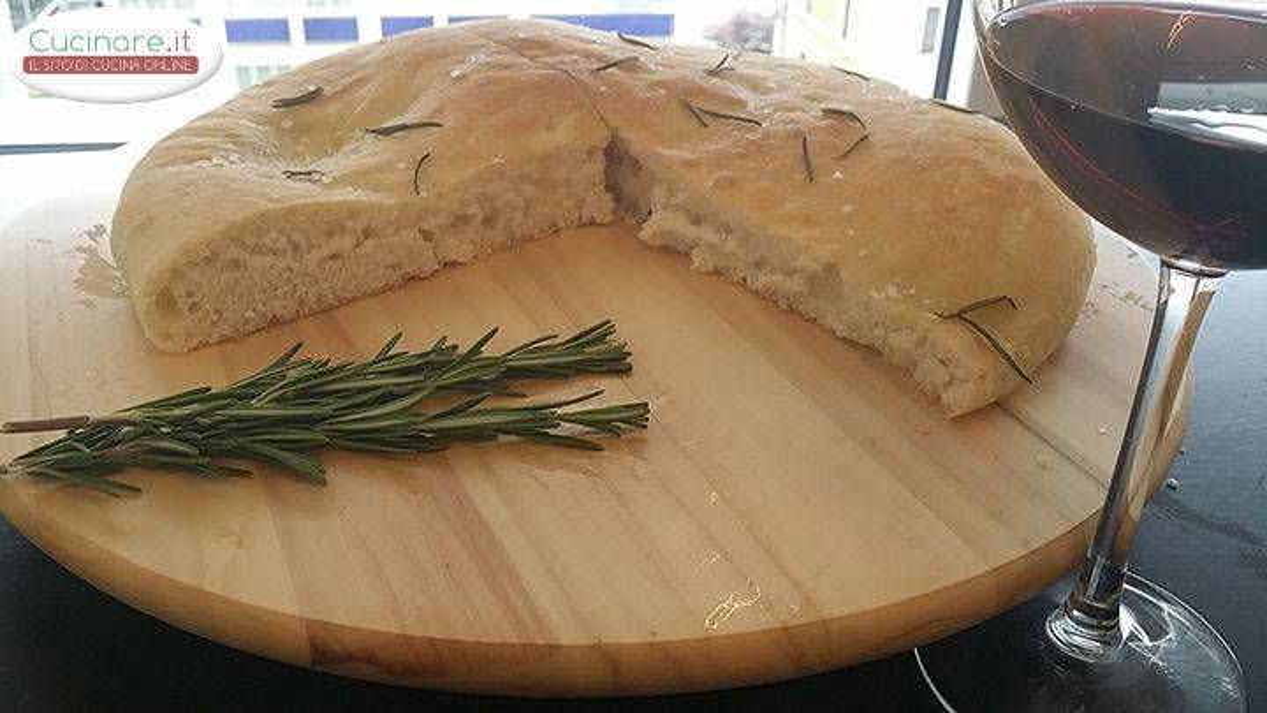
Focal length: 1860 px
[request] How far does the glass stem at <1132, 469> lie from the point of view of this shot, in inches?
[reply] 16 in
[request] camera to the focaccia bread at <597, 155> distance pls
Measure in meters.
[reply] 0.54 m
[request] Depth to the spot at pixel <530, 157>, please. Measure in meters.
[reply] 0.53 m
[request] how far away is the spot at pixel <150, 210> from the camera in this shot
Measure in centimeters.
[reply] 49 cm
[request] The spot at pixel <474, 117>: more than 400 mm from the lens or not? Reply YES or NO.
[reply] YES
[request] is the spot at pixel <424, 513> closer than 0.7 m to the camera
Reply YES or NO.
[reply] YES
